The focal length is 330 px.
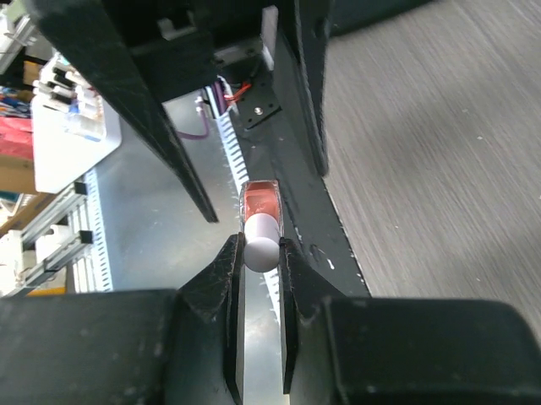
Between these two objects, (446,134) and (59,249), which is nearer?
(446,134)

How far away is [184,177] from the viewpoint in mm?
162

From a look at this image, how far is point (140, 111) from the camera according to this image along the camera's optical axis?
0.139 metres

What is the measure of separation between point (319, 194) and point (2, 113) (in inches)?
109.63

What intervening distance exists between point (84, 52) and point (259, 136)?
1.237 feet

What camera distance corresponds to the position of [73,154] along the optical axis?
71.7cm

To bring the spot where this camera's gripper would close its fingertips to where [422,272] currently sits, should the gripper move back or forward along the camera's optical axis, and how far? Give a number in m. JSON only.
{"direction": "forward", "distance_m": 0.200}

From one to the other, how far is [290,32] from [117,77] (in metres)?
0.076

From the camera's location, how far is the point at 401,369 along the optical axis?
0.029 m

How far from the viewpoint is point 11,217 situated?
2.257m

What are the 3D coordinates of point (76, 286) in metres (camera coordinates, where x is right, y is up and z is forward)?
(-0.412, -0.178, 0.691)

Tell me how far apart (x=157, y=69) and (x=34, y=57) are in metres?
1.698

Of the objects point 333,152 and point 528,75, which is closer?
point 528,75

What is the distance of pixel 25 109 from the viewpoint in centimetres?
243.9

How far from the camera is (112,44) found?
0.117 m

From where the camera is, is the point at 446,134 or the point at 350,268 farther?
the point at 350,268

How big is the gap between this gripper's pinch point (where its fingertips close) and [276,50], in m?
0.098

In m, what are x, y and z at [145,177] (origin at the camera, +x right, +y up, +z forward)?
(-0.235, 0.046, 0.616)

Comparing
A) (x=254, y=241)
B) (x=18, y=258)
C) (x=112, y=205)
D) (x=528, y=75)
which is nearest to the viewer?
(x=254, y=241)

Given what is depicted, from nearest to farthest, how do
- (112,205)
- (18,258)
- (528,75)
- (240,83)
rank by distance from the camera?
(528,75), (240,83), (112,205), (18,258)

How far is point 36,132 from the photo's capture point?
790 mm

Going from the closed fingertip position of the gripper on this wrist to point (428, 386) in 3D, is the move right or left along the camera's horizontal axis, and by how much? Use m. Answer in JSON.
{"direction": "right", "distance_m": 0.017}

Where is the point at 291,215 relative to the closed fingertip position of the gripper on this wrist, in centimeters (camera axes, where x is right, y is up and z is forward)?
(2.9, 0.0, 29.2)

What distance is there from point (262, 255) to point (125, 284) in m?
0.562

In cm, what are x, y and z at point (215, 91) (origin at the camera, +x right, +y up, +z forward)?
(-9.3, 18.5, 55.2)

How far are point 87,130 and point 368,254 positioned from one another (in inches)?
22.07

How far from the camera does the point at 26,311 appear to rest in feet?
0.106
